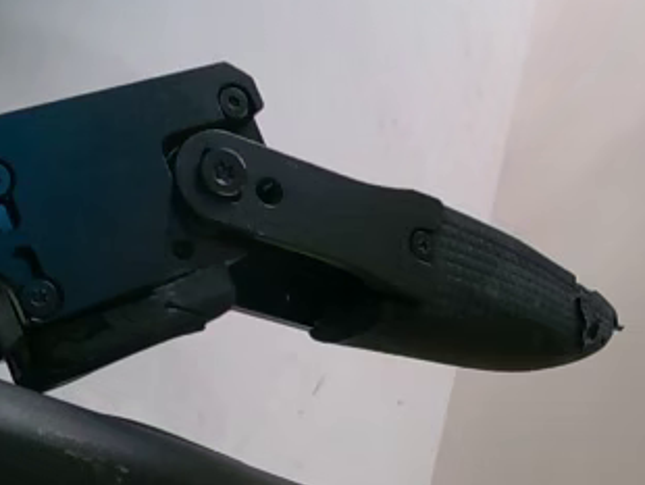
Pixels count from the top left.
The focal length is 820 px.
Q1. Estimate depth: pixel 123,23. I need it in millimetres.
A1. 239 millimetres from the camera.

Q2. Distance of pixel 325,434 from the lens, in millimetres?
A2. About 369 millimetres from the camera.

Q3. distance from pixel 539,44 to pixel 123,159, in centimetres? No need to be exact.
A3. About 53 centimetres.

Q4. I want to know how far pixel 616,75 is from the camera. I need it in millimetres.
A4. About 544 millimetres.

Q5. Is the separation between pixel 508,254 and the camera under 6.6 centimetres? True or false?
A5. false

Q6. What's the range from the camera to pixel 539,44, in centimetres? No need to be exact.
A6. I'd estimate 57 centimetres.

